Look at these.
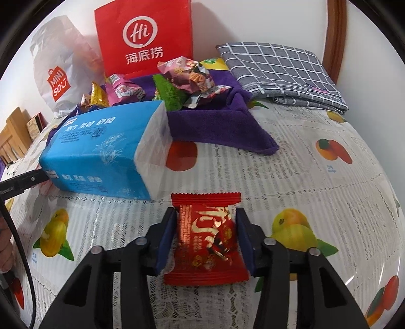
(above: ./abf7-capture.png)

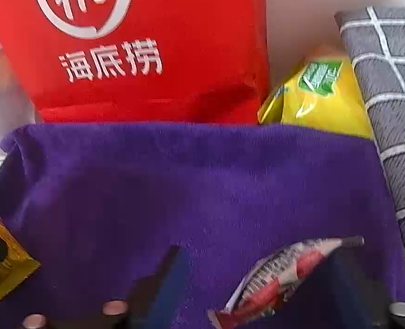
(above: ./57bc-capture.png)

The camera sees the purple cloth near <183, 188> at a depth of 8.5 inches.
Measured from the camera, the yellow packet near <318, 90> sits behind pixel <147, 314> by 4.9 inches.
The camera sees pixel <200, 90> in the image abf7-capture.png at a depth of 7.8 inches.
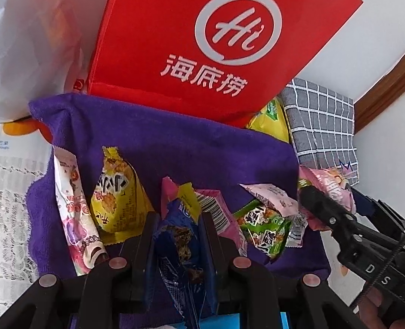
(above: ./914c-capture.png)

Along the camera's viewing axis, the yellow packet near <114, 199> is 6.2 inches out.
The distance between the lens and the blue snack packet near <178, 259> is 3.9 inches.
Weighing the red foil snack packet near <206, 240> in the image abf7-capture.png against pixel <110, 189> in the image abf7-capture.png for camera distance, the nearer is the red foil snack packet near <206, 240> in the image abf7-capture.png.
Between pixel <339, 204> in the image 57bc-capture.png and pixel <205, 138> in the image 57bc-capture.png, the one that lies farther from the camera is pixel <205, 138> in the image 57bc-capture.png.
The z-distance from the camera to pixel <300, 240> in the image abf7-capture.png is 4.2 inches.
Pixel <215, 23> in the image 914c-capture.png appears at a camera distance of 6.7 inches.
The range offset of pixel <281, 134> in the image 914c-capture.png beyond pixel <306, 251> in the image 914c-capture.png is 2.9 inches.
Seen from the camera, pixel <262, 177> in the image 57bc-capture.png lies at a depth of 8.0 inches.
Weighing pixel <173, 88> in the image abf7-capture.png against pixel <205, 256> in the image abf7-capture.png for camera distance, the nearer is pixel <205, 256> in the image abf7-capture.png.
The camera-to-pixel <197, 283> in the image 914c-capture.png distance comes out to 3.8 inches.
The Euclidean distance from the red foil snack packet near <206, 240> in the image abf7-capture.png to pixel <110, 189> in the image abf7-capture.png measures 3.8 inches.
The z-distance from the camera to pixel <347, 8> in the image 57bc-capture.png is 8.9 inches.
